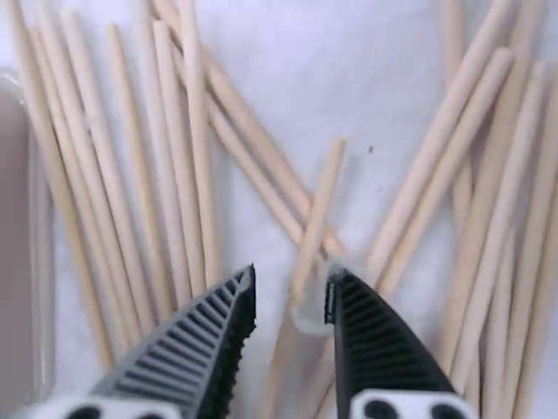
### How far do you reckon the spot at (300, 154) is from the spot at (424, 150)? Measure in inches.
Between the spot at (300, 154) and the spot at (424, 150), the distance is 1.5 inches.

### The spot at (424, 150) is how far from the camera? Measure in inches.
In this image, the depth of the spot at (424, 150) is roughly 4.7 inches.

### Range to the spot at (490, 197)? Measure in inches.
The distance from the camera to the spot at (490, 197) comes out to 4.7 inches.

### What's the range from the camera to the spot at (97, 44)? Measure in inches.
The camera is separated from the spot at (97, 44) by 5.0 inches.

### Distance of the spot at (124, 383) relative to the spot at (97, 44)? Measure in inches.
The real-world distance between the spot at (97, 44) and the spot at (124, 383) is approximately 4.1 inches.

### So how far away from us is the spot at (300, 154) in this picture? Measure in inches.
The z-distance from the camera to the spot at (300, 154) is 5.0 inches.

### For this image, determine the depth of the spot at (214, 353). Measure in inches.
The distance between the lens and the spot at (214, 353) is 3.6 inches.

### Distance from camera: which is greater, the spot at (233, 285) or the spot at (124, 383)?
Given the spot at (233, 285) and the spot at (124, 383), the farther one from the lens is the spot at (233, 285).

